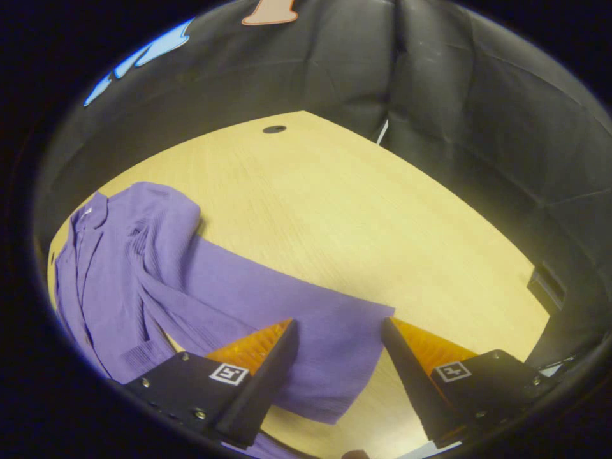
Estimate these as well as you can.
The wooden table at x=366, y=217 is how far from the camera?

8.9 inches

depth of point x=445, y=231

8.1 inches

Does the camera see point x=369, y=280 at a greater distance than point x=391, y=378?

yes

I'd like to know how much farther point x=389, y=215 is than point x=377, y=363 from where the camera is.

4.2 inches

For this image, determine the depth of point x=491, y=113.

9.6 inches

From this vantage point, how far off is point x=383, y=386?

4.2 inches

